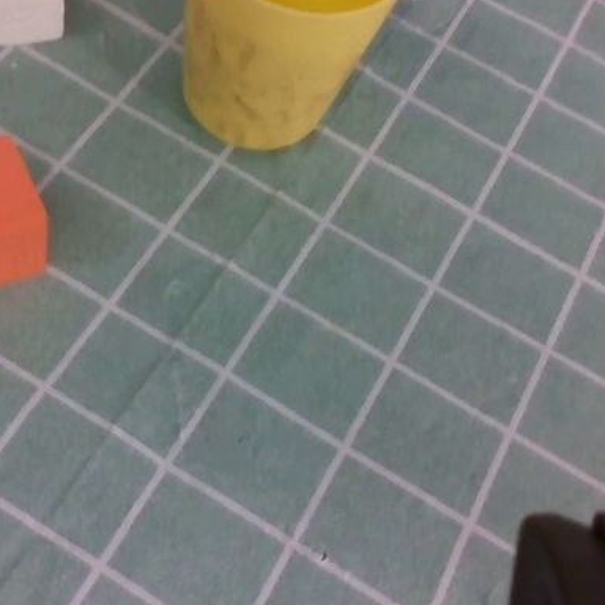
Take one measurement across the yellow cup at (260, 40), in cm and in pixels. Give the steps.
True size ≈ 6.8 cm
Opposite edges: (185, 40), (372, 40)
Size in the image = 372 - 185 = 187 px
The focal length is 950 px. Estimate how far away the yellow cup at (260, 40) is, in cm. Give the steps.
Distance from the camera = focal length × true size / size in the image = 950 × 6.8 / 187 = 34.5 cm
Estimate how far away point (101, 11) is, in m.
0.41
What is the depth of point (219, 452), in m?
0.33
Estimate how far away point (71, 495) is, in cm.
30.8
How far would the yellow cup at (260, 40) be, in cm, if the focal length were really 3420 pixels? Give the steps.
Distance from the camera = focal length × true size / size in the image = 3420 × 6.8 / 187 = 124.4 cm
